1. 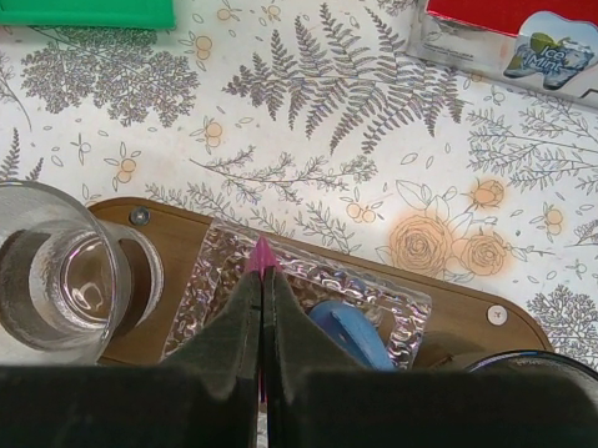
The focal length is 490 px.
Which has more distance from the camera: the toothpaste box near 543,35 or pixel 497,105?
pixel 497,105
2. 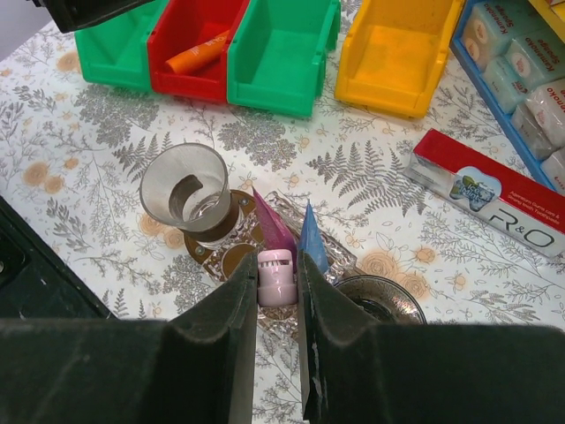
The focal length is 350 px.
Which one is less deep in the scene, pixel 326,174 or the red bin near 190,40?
pixel 326,174
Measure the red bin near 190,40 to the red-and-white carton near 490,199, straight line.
roughly 0.487 m
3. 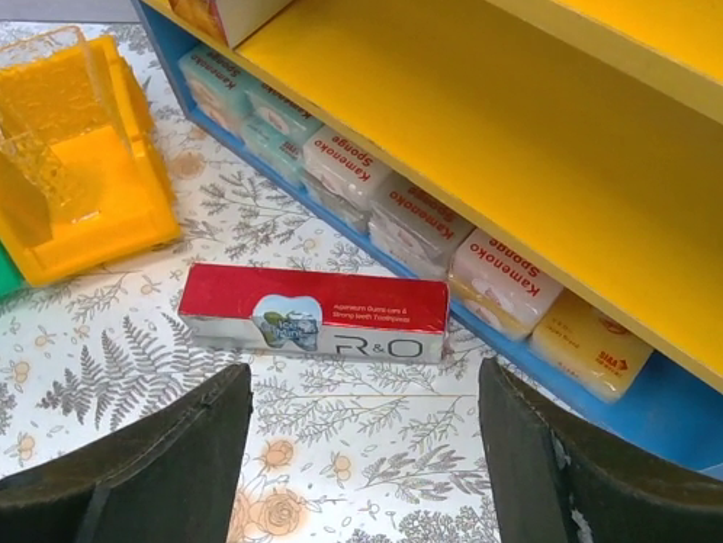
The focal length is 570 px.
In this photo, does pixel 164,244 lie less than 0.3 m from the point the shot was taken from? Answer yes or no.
no
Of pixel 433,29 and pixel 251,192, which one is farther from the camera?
pixel 251,192
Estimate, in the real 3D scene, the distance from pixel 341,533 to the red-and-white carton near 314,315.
roughly 0.144 m
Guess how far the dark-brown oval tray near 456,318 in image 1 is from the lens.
roughly 0.290 m
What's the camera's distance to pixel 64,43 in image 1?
roughly 0.320 m
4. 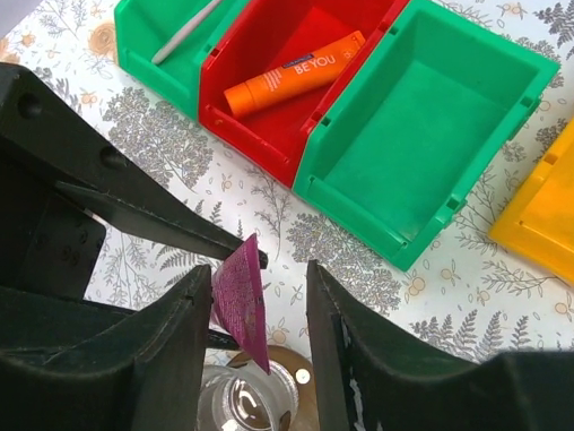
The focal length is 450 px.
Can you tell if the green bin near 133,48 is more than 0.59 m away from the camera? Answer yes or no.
no
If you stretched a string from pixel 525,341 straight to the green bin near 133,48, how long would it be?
roughly 0.451 m
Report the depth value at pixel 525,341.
roughly 0.361 m
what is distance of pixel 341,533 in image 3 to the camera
roughly 0.362 m
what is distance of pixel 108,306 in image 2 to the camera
roughly 0.419 m
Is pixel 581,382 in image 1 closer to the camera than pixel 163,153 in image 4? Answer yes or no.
yes
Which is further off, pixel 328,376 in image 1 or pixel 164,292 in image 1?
pixel 164,292 in image 1
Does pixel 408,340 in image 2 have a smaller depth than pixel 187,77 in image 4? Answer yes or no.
yes
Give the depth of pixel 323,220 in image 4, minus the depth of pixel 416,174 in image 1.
0.094 m
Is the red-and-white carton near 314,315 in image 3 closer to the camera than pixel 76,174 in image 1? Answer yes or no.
no
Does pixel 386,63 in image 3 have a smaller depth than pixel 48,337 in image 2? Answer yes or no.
no
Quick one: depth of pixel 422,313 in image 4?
roughly 0.383 m
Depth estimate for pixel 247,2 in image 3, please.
roughly 0.357 m
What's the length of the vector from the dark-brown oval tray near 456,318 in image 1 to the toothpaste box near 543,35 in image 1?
roughly 0.169 m
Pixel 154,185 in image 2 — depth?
roughly 0.329 m
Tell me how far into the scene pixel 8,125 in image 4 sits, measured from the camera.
roughly 0.122 m
